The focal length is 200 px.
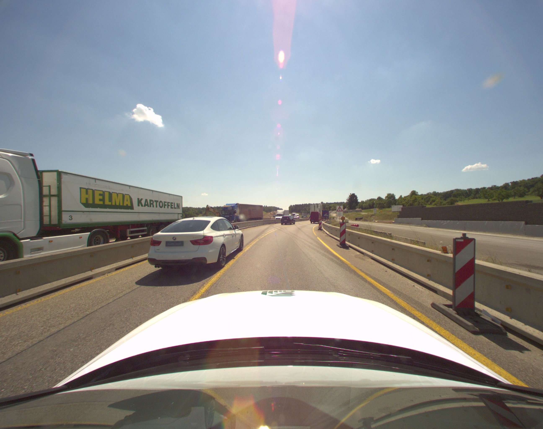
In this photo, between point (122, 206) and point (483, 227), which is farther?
point (483, 227)

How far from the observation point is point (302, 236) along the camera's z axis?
14833mm

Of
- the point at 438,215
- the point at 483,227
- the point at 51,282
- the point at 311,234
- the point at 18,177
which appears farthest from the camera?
the point at 438,215

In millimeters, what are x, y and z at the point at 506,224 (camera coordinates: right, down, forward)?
(35386, 1654, 31173)

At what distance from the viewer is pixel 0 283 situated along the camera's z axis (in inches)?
139

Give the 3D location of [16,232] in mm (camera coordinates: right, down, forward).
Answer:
(-8610, 636, 6760)

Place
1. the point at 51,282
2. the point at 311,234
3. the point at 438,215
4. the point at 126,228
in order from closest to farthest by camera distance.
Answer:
the point at 51,282, the point at 126,228, the point at 311,234, the point at 438,215

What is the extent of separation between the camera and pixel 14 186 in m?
6.81

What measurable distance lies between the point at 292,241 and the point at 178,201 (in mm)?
12285

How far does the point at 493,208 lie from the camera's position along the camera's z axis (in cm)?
3311

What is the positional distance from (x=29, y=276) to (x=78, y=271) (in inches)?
40.0

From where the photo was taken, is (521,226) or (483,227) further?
(483,227)

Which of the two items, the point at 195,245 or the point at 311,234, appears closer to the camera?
the point at 195,245

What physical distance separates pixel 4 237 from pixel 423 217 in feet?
201

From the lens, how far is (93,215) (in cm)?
979

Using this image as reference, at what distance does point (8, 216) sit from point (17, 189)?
0.96 meters

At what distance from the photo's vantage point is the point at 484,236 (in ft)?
84.6

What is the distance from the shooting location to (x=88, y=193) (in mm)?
9527

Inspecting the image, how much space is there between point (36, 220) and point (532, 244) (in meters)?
34.9

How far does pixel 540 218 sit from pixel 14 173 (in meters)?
48.9

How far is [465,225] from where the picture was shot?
124 feet

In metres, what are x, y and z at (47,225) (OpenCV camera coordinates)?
(-8.65, 0.47, 7.71)

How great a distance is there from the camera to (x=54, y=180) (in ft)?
26.3
